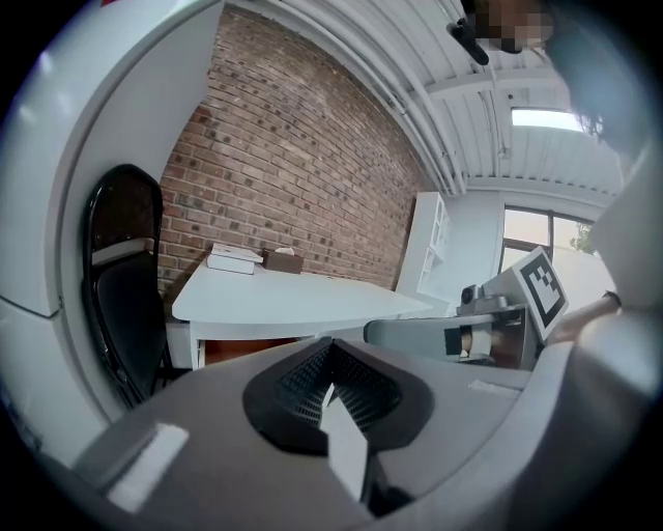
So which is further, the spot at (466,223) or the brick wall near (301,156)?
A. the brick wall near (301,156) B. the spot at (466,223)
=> B
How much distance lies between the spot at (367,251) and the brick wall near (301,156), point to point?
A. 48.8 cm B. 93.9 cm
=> B
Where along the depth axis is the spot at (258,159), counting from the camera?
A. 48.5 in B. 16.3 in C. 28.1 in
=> C
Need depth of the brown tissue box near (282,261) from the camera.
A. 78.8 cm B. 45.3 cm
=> A
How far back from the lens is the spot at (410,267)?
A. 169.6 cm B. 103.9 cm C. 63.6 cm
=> A
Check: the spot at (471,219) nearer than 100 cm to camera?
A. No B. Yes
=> A
